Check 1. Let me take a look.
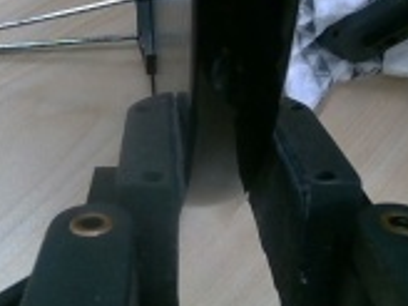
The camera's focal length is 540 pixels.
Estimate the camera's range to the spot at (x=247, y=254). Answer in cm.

~19.7 cm.

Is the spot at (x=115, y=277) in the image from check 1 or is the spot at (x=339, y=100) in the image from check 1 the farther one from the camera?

The spot at (x=339, y=100) in the image from check 1.

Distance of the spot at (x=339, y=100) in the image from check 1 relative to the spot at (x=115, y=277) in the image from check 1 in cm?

~19.5 cm.

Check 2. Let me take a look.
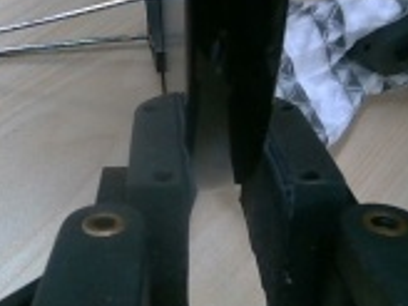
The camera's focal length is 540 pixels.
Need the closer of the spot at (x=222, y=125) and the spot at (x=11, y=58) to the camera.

The spot at (x=222, y=125).

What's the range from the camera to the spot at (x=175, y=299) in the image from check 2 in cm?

~8.1 cm.

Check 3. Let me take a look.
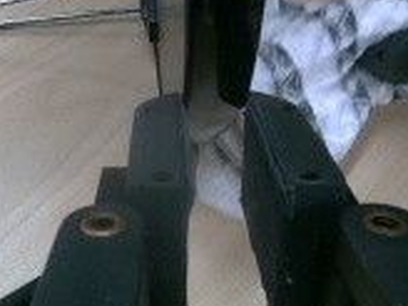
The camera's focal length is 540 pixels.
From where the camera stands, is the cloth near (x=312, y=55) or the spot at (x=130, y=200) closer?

The spot at (x=130, y=200).

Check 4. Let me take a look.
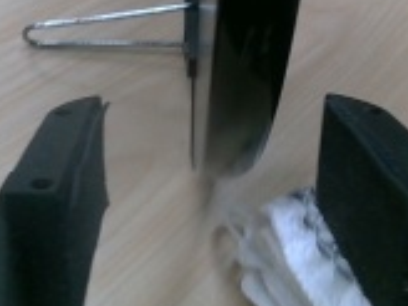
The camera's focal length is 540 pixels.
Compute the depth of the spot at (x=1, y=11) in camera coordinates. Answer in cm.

~23.1 cm.

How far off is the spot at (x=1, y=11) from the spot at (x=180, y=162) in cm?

~10.6 cm.

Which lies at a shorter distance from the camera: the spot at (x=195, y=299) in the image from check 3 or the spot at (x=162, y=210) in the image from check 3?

The spot at (x=162, y=210) in the image from check 3.

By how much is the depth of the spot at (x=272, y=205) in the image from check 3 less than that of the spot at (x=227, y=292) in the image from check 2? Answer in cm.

10.6 cm.

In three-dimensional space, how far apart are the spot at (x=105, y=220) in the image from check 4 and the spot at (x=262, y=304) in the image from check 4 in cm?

~6.2 cm.

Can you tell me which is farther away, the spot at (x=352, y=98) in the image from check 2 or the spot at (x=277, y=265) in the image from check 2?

The spot at (x=352, y=98) in the image from check 2.

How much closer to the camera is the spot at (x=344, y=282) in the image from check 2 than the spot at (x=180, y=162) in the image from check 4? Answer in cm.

14.3 cm.

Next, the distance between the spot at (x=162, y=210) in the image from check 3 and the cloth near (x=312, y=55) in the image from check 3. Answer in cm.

~12.4 cm.

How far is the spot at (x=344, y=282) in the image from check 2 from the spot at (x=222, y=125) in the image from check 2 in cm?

~2.6 cm.

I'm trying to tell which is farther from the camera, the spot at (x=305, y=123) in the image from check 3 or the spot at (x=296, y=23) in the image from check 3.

The spot at (x=296, y=23) in the image from check 3.

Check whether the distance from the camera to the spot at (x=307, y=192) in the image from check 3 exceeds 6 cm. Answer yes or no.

Yes.

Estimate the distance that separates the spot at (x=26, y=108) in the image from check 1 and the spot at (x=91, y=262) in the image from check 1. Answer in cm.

~14.7 cm.

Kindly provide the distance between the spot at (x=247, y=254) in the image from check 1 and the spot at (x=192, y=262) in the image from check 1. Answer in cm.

~2.0 cm.

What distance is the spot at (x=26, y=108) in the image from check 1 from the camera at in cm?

~19.9 cm.

